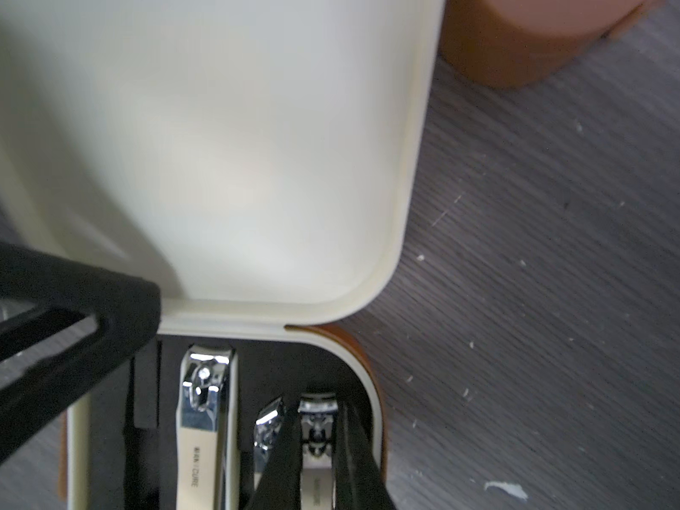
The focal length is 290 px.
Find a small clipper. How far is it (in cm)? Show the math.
Location: (206, 365)
Edges: (176, 427), (226, 430)
Apparent size = sqrt((226 - 176)**2 + (430 - 427)**2) = 50 px
Physical size ~ 1.6 cm
Depth = focal length * physical size / apparent size = 290 * 1.6 / 50 = 9.3 cm
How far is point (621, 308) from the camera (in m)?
0.102
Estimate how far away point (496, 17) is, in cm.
7.8
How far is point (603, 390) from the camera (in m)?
0.103
